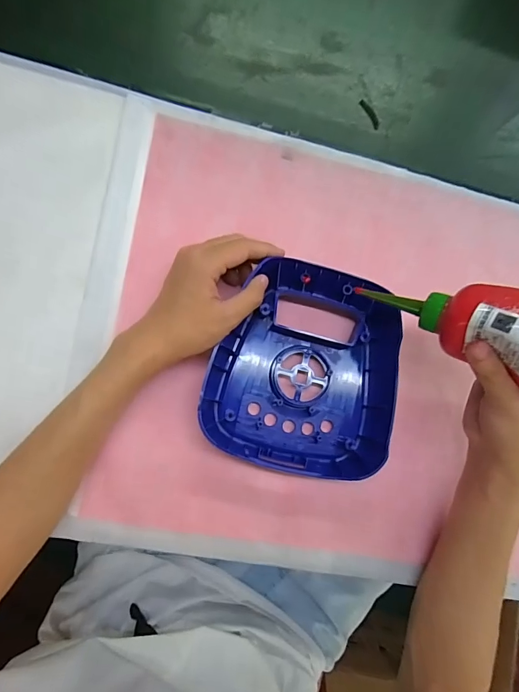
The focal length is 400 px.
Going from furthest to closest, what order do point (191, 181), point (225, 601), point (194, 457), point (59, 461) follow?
point (225, 601) > point (191, 181) > point (194, 457) > point (59, 461)

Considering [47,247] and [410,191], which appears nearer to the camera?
[47,247]

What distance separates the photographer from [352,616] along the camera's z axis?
19.51 inches

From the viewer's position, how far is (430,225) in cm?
41.6

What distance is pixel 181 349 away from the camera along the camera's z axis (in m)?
0.318

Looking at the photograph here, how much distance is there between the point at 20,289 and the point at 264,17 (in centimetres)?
35.6

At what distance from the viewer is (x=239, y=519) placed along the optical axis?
364 mm

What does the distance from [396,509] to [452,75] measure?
458 millimetres

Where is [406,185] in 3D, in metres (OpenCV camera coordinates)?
(0.147, -0.155, 0.420)

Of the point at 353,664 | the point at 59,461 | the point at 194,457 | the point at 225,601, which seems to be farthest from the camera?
the point at 353,664

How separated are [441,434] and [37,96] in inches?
19.30

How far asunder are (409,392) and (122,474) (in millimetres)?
293

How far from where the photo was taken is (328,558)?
369mm

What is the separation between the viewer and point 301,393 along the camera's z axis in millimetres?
377

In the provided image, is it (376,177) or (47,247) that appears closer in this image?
(47,247)

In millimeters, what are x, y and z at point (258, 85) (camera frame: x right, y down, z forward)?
(-1, -251, 426)

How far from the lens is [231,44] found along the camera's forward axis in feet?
1.386

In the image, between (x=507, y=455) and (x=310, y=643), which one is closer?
(x=507, y=455)

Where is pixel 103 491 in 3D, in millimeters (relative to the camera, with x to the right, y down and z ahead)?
(-135, 127, 332)

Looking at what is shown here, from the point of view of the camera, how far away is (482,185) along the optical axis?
1.479 feet

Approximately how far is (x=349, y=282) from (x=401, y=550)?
27.0cm

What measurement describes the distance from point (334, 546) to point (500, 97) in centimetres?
50.2

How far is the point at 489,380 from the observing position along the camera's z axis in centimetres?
29.2
